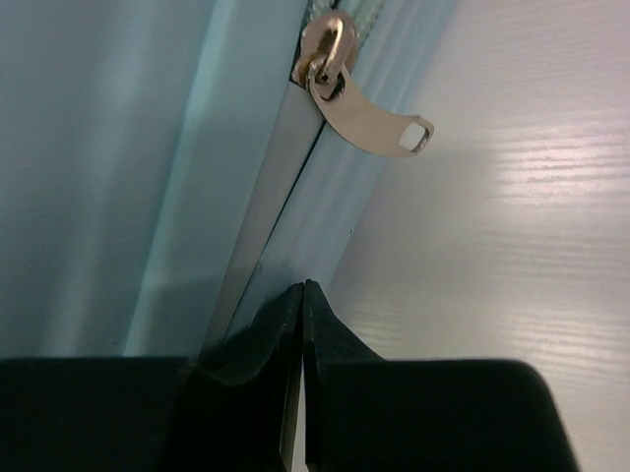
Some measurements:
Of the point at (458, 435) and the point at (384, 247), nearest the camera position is the point at (458, 435).
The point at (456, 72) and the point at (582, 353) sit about 14 centimeters from each other.
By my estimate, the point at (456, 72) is 19 centimeters from the camera.
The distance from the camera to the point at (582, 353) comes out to 18 centimeters.
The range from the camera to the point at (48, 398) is 3 centimeters.
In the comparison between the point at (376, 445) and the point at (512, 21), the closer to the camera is the point at (376, 445).
